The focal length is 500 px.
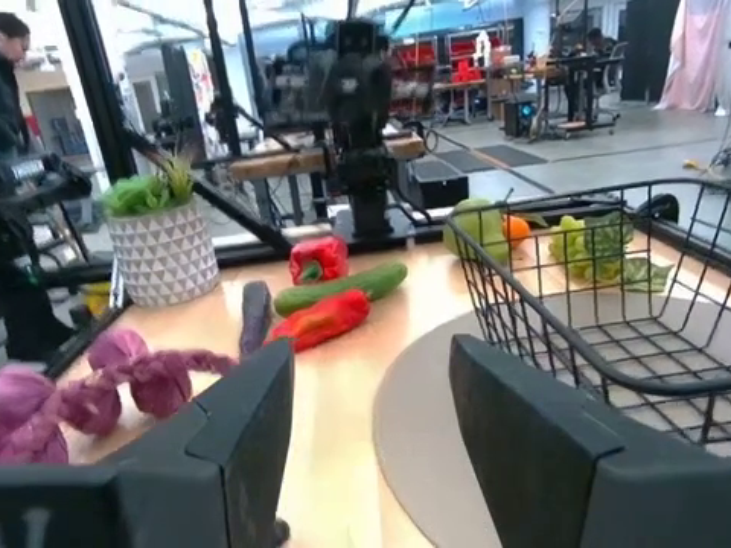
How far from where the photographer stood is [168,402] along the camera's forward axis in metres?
0.39

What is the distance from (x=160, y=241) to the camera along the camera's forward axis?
2.024ft

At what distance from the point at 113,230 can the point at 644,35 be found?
641.9 centimetres

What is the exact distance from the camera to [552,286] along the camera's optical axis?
21.51 inches

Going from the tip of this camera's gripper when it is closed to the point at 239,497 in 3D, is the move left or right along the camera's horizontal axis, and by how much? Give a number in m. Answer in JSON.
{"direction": "left", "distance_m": 0.022}

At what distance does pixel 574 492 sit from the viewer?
0.209ft

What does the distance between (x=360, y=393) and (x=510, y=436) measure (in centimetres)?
32.6

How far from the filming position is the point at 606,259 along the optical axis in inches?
20.71

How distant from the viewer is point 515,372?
0.09 m

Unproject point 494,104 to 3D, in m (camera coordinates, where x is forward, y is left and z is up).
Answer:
(5.650, -1.453, 1.929)

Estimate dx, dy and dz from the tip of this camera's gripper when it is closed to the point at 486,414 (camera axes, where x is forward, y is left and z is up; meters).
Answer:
(-0.020, -0.017, -0.006)

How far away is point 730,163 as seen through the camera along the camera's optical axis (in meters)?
3.78

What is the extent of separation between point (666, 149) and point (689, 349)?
473.7 centimetres

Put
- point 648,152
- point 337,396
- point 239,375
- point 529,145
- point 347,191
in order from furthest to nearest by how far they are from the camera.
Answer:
1. point 529,145
2. point 648,152
3. point 347,191
4. point 337,396
5. point 239,375

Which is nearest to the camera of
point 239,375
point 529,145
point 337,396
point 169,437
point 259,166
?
point 169,437

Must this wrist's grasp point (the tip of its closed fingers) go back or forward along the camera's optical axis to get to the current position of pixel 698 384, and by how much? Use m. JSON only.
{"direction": "forward", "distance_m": 0.053}

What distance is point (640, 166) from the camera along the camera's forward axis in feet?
12.85

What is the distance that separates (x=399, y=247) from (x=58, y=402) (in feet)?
1.70

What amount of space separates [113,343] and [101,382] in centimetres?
4.4

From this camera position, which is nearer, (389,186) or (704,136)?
(389,186)

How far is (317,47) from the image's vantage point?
563mm

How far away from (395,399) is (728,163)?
444.2 centimetres

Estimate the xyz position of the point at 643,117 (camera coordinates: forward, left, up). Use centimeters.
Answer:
(576.4, -317.9, 179.1)

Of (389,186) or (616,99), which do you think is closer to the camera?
(389,186)

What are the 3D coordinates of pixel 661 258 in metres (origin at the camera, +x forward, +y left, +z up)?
(0.592, -0.348, 0.019)

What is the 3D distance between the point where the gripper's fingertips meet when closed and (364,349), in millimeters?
360

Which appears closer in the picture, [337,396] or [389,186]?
[337,396]
